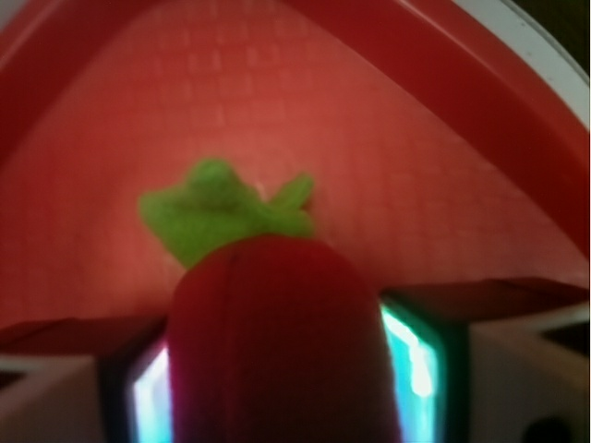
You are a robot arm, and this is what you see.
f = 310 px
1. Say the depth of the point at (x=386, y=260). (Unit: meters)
0.079
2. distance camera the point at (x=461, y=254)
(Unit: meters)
0.080
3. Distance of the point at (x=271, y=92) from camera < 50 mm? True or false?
false
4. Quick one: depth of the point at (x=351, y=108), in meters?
0.082
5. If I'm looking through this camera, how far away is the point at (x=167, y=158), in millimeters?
80
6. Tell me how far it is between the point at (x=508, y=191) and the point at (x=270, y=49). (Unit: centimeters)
7.7
